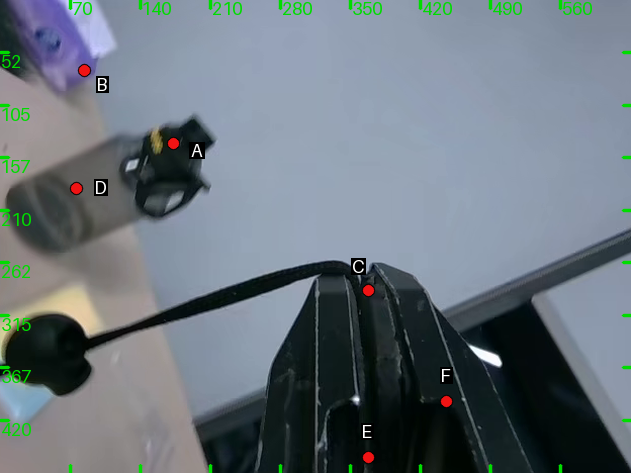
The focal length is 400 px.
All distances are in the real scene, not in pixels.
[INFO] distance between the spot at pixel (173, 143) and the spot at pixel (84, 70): 33.1 centimetres
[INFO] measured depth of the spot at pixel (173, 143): 36.4 centimetres
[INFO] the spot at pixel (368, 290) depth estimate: 8.2 centimetres
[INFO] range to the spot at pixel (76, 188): 37.3 centimetres
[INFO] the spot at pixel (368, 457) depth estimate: 6.2 centimetres
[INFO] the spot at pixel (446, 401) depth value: 5.8 centimetres
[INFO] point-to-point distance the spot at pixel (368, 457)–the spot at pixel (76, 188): 39.8 centimetres
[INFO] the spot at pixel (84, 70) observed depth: 57.0 centimetres
